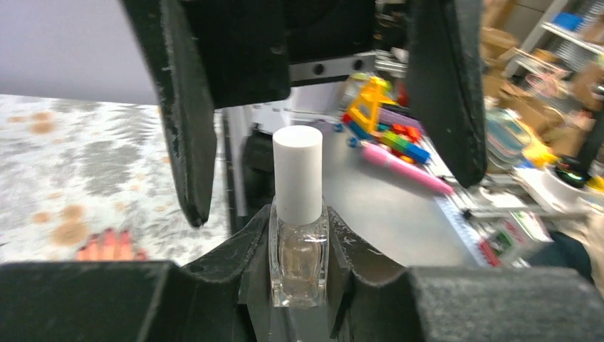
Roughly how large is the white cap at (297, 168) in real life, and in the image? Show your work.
Actual span ≈ 3.3 cm
Edges: (297, 125), (297, 224)
Span in pixels = 224 − 125 = 99 px
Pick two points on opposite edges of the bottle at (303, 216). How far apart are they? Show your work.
Actual span ≈ 2.2 cm
Edges: (270, 216), (328, 217)
Span in pixels = √((328 − 270)² + (217 − 216)²) = 58 px
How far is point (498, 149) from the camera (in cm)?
221.5
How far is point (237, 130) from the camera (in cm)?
73.0
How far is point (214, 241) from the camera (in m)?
0.513
